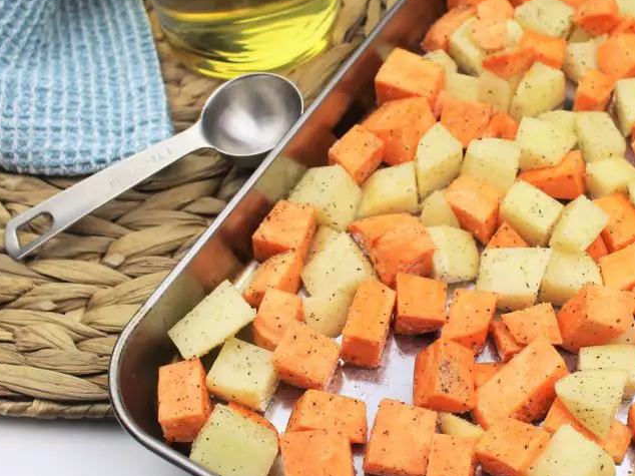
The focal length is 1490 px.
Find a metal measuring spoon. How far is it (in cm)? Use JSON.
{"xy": [216, 128], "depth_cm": 51.3}
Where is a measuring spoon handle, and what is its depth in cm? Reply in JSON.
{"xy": [99, 188], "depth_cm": 48.6}
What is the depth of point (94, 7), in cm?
55.2
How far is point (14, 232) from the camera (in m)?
0.483
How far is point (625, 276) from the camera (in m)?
0.476
